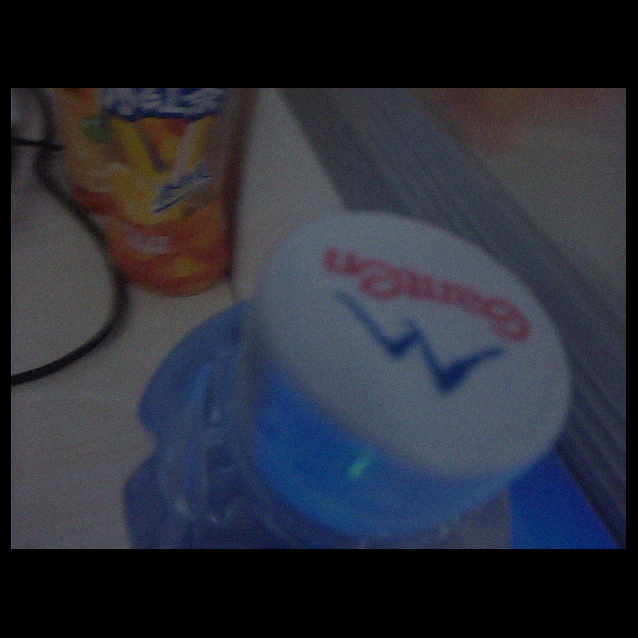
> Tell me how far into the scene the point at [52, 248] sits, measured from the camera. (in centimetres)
Maybe 26.1 cm.
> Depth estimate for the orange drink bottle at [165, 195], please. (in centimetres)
Depth: 20.6 cm.
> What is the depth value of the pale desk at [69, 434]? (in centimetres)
Around 20.2 cm.
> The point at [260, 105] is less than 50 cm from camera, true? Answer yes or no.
Yes.
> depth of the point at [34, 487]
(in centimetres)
Roughly 18.6 cm.
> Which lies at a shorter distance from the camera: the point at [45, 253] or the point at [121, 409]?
That would be the point at [121, 409].
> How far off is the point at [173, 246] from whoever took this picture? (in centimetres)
That's 23.0 cm.
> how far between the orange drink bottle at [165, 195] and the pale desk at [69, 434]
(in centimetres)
Close to 11.9 cm.
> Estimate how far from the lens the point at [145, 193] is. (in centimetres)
Roughly 20.6 cm from the viewpoint.
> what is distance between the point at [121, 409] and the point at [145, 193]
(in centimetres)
The distance is about 10.5 cm.
